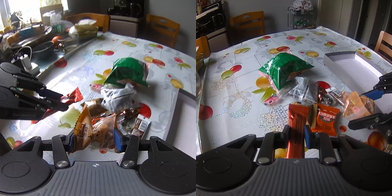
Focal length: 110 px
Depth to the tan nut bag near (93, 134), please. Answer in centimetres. Approximately 11.5 cm.
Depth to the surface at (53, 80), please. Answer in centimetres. Approximately 37.1 cm.
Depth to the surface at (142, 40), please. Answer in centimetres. Approximately 60.8 cm.
